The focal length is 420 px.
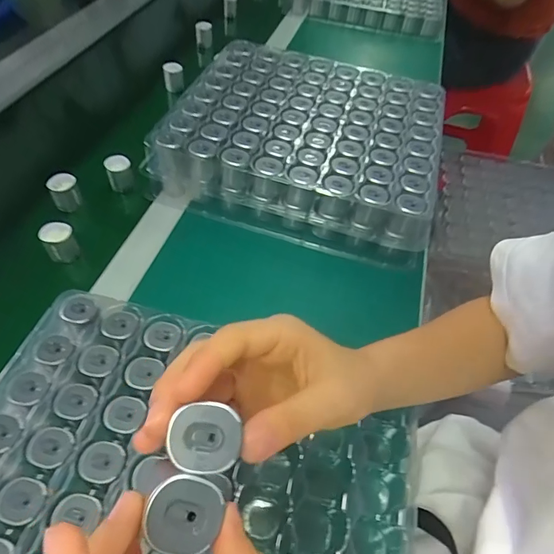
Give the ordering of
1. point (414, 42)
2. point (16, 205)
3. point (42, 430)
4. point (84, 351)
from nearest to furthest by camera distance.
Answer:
1. point (42, 430)
2. point (84, 351)
3. point (414, 42)
4. point (16, 205)

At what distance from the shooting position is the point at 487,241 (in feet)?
2.468

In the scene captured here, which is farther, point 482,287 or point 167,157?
point 482,287

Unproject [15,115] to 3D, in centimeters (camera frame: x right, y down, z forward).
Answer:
(-99.8, -61.5, 158.3)

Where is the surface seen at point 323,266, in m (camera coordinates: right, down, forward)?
(0.057, -0.013, 0.510)

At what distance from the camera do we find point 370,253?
49.1 centimetres

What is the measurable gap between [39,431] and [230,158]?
31.8cm

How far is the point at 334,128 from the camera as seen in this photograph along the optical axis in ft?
1.735

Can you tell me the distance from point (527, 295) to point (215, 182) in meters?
0.339

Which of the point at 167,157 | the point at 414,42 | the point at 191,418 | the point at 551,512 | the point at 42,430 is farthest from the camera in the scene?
the point at 414,42

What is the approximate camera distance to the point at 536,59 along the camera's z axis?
2.206 metres

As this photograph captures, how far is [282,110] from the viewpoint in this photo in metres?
0.531

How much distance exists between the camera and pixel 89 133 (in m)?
1.679

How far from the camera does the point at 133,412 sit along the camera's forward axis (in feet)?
1.056

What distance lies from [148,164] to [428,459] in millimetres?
446

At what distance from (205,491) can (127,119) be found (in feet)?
5.683

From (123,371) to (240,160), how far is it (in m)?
0.258

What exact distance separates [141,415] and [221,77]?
18.75 inches

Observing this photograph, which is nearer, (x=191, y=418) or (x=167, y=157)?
(x=191, y=418)

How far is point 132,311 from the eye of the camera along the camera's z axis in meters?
0.375

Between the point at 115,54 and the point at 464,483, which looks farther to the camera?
the point at 115,54

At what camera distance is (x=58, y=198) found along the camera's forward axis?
500 mm

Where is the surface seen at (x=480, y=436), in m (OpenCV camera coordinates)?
(0.233, 0.182, 0.475)
